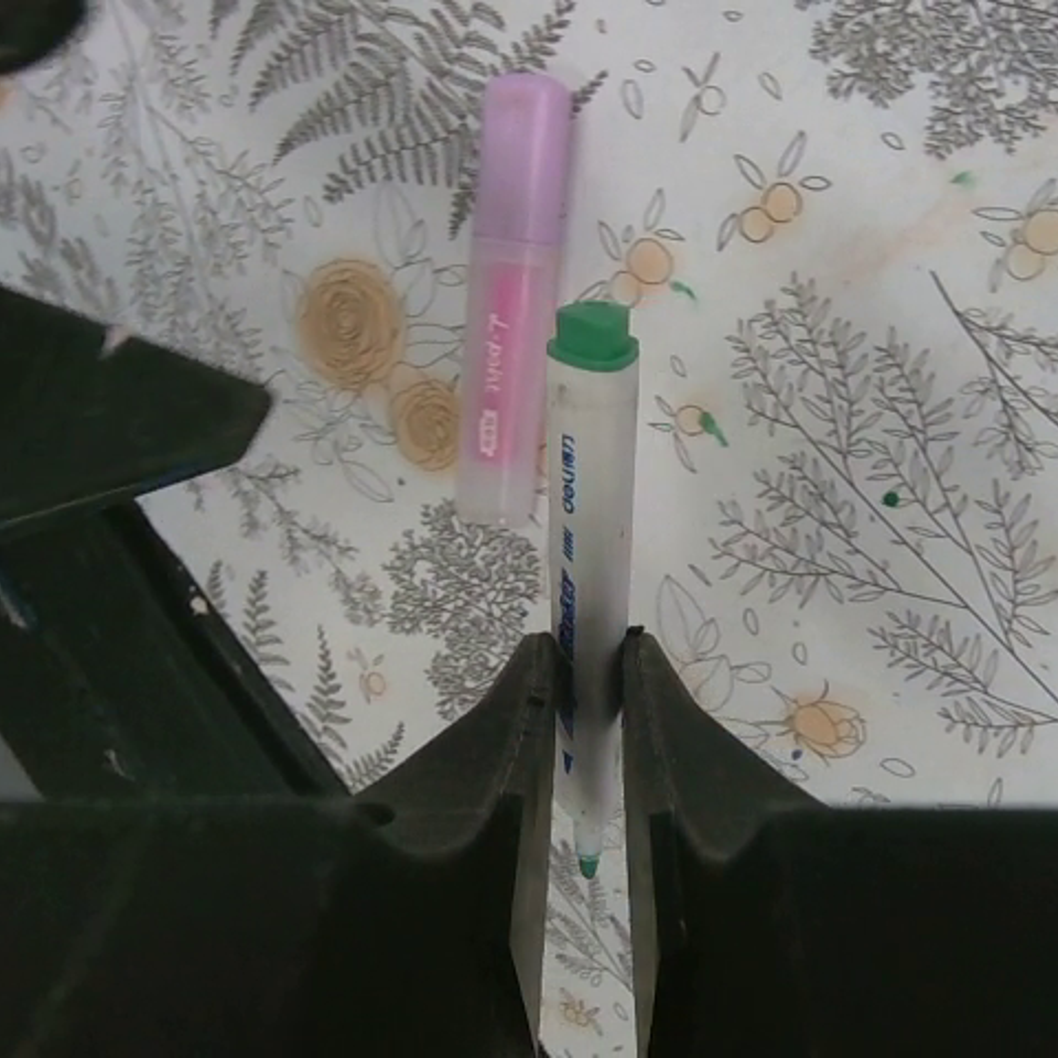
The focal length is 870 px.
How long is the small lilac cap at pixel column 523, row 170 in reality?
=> 40 millimeters
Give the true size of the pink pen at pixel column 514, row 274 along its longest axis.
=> 117 millimeters
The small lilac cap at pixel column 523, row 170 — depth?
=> 218 millimeters
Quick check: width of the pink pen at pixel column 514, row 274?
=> 22 millimeters
